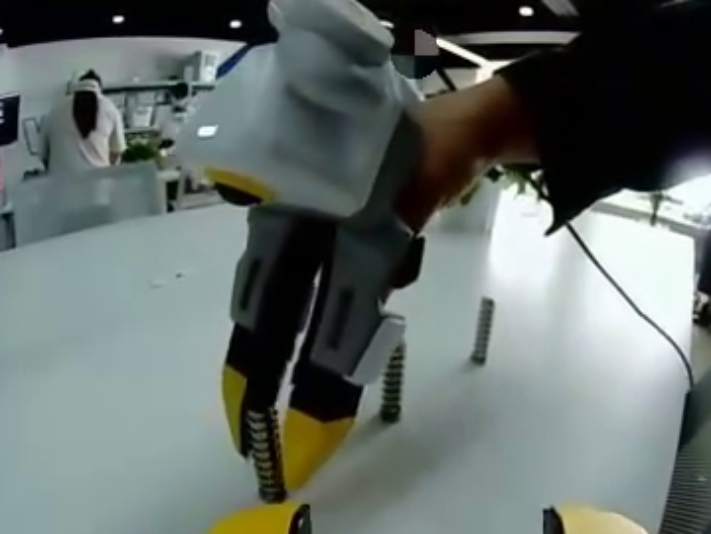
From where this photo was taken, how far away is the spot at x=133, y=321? Roughly 403 millimetres
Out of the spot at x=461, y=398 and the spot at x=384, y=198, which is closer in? The spot at x=384, y=198
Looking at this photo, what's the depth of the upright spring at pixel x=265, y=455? Roughly 175 millimetres
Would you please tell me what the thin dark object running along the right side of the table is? A black cable.
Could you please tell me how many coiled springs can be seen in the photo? Three springs.
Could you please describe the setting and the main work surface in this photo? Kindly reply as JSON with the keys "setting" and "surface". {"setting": "indoor office or workshop", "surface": "smooth white tabletop"}
